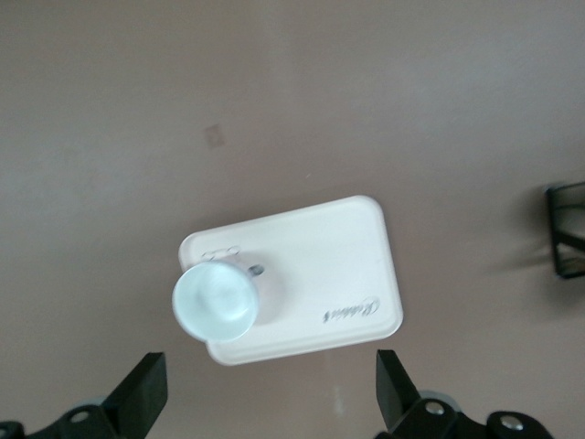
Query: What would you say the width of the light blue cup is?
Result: 12.2 cm.
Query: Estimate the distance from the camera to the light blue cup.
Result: 53.9 cm.
